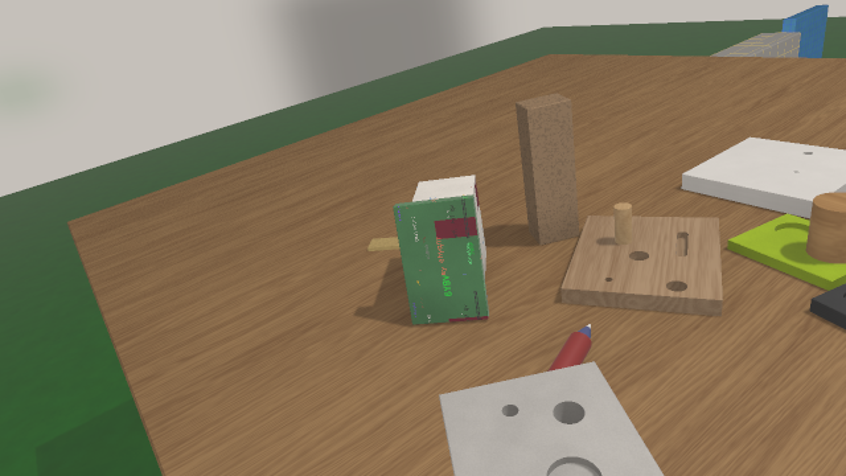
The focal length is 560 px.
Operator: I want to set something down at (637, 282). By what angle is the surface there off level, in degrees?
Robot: 0°.
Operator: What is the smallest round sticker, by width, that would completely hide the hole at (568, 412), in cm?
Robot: 1.4cm.
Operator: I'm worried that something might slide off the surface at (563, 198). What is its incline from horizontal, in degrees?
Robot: 90°.
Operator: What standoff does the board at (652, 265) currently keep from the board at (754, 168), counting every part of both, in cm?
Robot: 6.7cm.
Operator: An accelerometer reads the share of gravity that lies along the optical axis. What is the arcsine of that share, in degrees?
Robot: 26°.
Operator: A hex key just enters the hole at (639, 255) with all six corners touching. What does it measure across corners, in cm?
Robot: 1.7cm.
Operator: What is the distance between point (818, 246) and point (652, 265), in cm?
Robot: 12.4cm.
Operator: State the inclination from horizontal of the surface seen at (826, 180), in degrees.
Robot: 0°.
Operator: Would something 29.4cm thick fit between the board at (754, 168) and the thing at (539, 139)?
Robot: No.
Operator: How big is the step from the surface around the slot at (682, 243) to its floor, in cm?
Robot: 0.6cm.
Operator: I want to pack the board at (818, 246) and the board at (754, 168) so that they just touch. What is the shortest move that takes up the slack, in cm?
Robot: 1.8cm.
